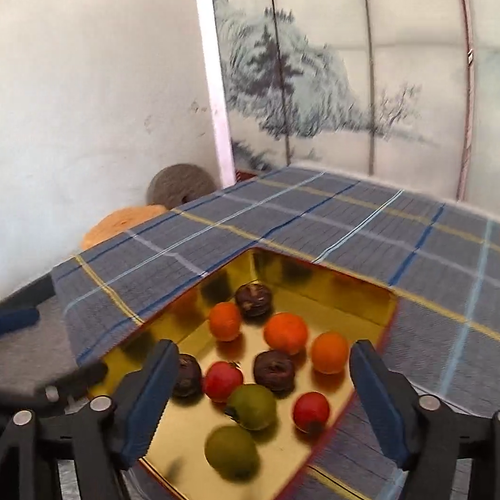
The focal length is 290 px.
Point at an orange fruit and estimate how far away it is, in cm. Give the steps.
Pixel: (285, 331)
Opposite edges: (265, 324), (306, 340)
Apparent span = √((306 − 265)² + (340 − 324)²) = 44 px
True span ≈ 3.8 cm
Distance = focal length × true span ÷ apparent span = 290 × 3.8 ÷ 44 = 25.0 cm
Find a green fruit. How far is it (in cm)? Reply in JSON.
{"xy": [229, 447], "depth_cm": 16.3}
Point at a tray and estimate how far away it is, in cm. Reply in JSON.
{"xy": [330, 299], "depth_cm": 29.9}
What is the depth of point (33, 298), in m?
1.30
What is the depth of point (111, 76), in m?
1.16
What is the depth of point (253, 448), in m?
0.17
